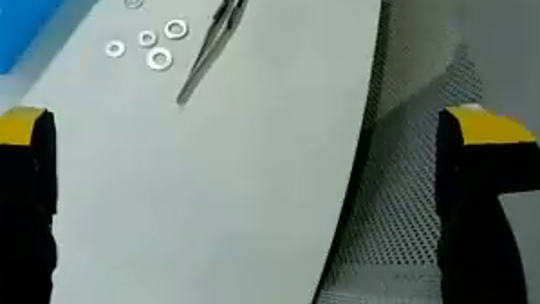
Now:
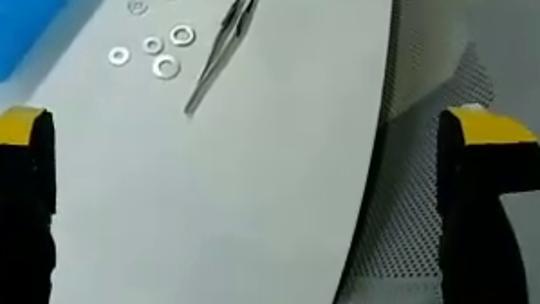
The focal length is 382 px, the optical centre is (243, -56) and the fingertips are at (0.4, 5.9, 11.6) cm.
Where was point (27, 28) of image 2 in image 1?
[28, 23]
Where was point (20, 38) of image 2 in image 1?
[21, 33]
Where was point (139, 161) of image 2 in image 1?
[134, 151]
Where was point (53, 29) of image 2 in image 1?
[52, 24]
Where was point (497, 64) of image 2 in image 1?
[486, 59]
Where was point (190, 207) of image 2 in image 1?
[181, 196]
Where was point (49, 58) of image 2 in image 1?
[49, 52]
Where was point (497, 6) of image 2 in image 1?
out of view
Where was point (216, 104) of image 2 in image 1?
[208, 98]
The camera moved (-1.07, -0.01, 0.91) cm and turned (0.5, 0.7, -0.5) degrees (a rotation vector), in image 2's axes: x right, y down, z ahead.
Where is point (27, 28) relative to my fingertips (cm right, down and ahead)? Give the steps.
Match in image 1: (28, 23)
Lens distortion: too large to triangulate
Estimated depth ≈ 24.9 cm
Right of the camera ≈ -16.2 cm
Down from the camera ≈ 6.2 cm
From the fingertips = (right, down, depth) - fingertips = (-16.2, 6.2, 24.9) - (0.4, 5.9, 11.6) = (-16.6, 0.3, 13.3) cm
If I closed now, would that point be between the fingertips? no
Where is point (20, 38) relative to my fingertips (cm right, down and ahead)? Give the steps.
Match in image 1: (21, 33)
Lens distortion: too large to triangulate
Estimated depth ≈ 24.2 cm
Right of the camera ≈ -16.5 cm
Down from the camera ≈ 7.0 cm
From the fingertips = (right, down, depth) - fingertips = (-16.5, 7.0, 24.2) - (0.4, 5.9, 11.6) = (-16.9, 1.1, 12.6) cm
If I closed now, would that point be between the fingertips? no
